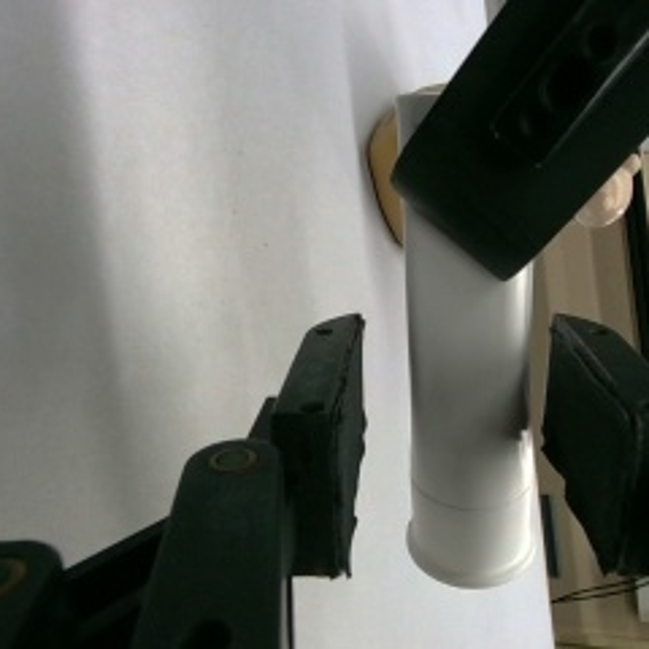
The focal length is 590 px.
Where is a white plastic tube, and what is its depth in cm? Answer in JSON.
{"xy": [469, 309], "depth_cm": 8.2}
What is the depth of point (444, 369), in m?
0.09
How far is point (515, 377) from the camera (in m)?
0.09
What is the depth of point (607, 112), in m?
0.07
